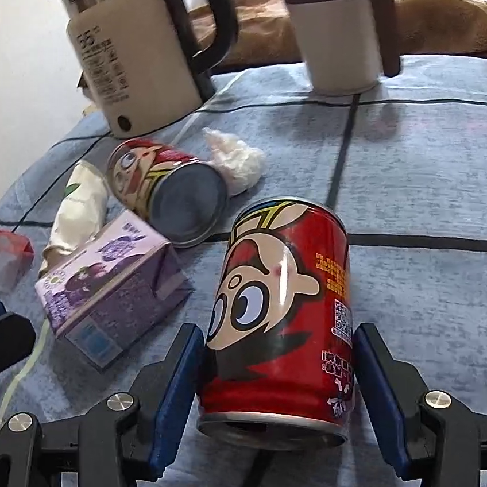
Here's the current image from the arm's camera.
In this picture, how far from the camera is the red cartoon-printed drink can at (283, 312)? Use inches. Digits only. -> 4.0
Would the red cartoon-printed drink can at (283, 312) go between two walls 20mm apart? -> No
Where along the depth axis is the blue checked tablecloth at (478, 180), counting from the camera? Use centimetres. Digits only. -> 18.4
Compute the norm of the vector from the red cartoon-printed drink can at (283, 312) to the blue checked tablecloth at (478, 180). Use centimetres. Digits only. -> 15.5
